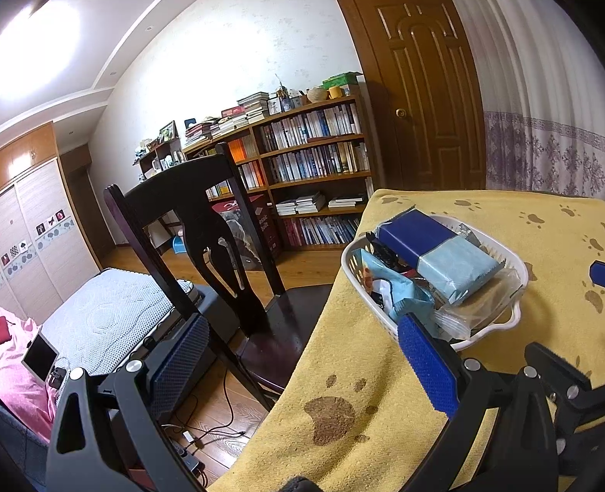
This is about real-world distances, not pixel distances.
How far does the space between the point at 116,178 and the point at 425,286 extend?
4533mm

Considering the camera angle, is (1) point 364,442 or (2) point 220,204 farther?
(2) point 220,204

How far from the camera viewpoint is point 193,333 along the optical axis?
0.089m

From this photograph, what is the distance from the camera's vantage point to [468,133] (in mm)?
1216

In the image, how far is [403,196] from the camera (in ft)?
1.604

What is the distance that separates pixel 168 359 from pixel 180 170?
1.847 ft

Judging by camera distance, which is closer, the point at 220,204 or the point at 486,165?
the point at 486,165

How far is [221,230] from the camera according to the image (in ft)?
2.041

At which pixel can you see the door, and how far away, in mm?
(430, 86), 1166 mm

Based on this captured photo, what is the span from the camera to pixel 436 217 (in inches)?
10.19

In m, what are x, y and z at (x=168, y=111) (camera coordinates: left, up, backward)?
(1.495, 1.504, -2.026)

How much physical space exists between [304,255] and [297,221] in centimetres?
27.5

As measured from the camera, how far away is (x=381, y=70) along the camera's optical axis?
4.057ft

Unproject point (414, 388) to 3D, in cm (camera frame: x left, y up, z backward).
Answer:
(-9.4, -12.0, -15.7)

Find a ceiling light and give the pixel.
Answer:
[32, 43]

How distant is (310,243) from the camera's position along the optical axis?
6.426 ft

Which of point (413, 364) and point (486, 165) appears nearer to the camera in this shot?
point (413, 364)

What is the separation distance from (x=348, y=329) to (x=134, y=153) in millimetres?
3656

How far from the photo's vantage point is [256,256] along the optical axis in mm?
1783
